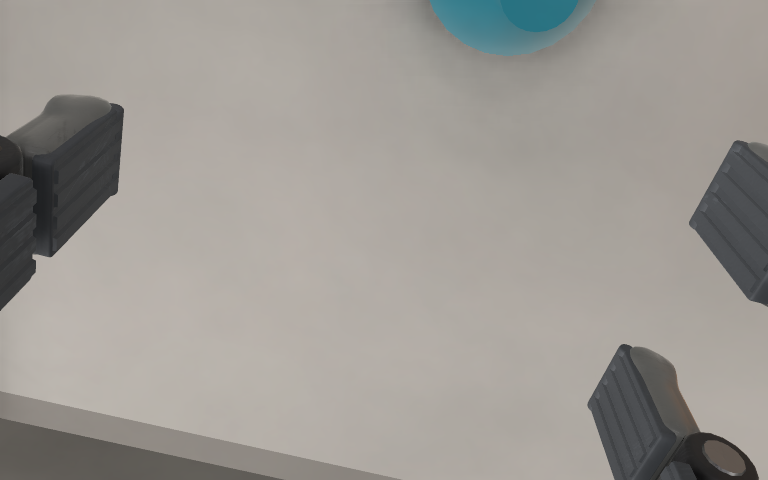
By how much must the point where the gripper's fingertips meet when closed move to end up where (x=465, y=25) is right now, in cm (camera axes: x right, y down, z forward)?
(2.9, -8.0, 11.5)

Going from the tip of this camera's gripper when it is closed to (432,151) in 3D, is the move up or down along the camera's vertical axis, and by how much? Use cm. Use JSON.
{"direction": "up", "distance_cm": 4.0}

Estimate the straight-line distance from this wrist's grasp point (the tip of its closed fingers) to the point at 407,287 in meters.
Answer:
0.223

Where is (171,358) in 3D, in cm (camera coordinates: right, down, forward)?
(-12.4, 6.9, 40.0)

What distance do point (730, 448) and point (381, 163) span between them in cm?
22.3

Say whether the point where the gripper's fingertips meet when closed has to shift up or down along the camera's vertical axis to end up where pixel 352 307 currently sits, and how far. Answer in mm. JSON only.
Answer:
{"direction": "down", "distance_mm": 40}

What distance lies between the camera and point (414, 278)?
36.5 cm

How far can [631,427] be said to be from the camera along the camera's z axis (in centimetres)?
14.9

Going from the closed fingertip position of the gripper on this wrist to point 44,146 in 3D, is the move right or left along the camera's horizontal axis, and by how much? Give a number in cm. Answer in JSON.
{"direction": "left", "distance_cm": 6.0}

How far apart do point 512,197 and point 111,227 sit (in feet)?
0.681

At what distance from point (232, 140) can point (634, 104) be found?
18.9 centimetres

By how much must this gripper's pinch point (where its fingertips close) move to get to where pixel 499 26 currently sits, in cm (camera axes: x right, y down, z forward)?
(4.0, -7.7, 10.6)

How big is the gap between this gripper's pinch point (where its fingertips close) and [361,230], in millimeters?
206

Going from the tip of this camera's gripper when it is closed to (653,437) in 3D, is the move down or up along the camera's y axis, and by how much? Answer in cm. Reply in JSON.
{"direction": "down", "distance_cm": 4.3}

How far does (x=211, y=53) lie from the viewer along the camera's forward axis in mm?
310

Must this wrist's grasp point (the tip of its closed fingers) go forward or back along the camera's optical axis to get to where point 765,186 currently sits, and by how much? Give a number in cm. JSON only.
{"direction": "back", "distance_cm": 2.3}

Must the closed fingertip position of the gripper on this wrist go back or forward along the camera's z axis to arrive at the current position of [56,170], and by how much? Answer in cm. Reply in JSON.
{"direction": "back", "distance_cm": 3.1}

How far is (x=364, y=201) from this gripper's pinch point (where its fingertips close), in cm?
19.8

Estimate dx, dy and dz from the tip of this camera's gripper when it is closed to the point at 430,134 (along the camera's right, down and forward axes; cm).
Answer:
(2.0, -4.8, 17.8)

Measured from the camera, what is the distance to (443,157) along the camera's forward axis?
33.0 centimetres
